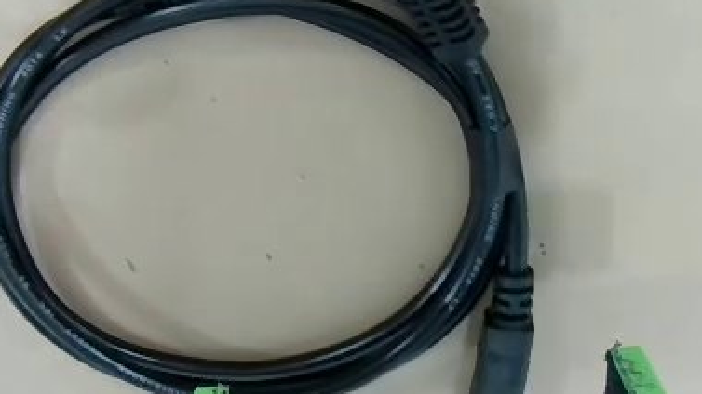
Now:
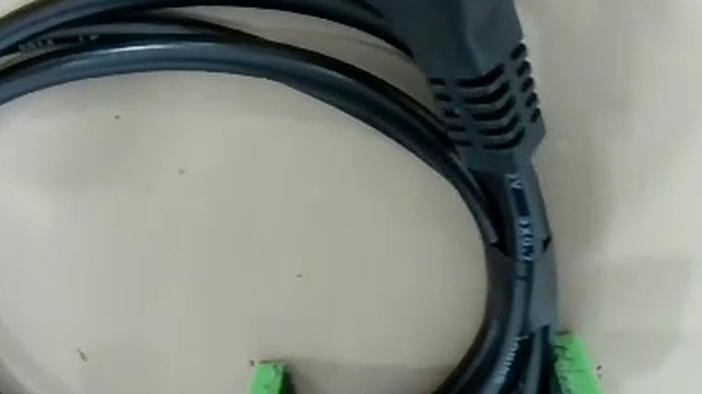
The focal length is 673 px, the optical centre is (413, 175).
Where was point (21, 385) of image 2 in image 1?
[91, 302]
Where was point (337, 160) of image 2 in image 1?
[338, 78]
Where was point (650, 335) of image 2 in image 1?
[591, 203]
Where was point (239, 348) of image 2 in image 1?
[272, 239]
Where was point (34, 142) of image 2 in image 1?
[109, 88]
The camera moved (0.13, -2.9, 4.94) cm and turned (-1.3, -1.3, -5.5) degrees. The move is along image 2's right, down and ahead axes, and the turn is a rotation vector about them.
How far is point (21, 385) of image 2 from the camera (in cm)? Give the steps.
Match in image 1: (91, 302)
Lens distortion: too large to triangulate
Depth ≈ 15.1 cm
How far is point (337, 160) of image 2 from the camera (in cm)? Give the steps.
Match in image 1: (338, 78)
Lens distortion: small
Without the rotation = (338, 78) rotated by (1.3, 1.3, 5.5) degrees = (364, 57)
Shift in y = 57 - 160 = -103 px
Pixels from centre = 57 - 175 = -118 px
Depth = (focal length * move down - pixels from centre * move ahead) / shift = (673 * (-2.9) - (-118) * 4.94) / (-103) = (-1951.7 - (-582.92)) / (-103) = -1368.78 / (-103) = 13.3 cm
